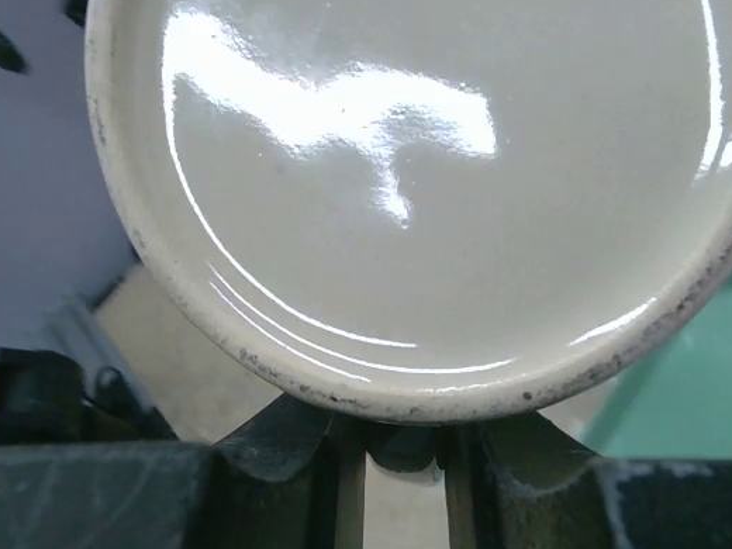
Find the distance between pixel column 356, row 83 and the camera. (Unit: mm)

74

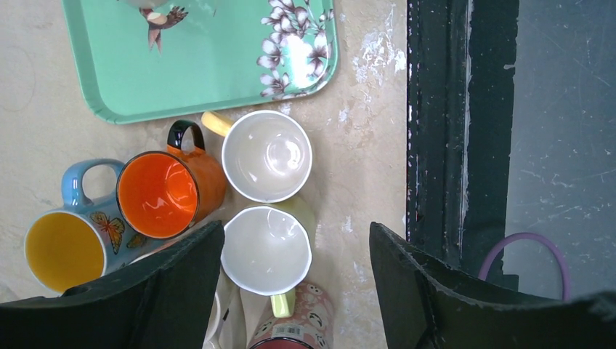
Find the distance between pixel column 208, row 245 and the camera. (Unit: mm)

123

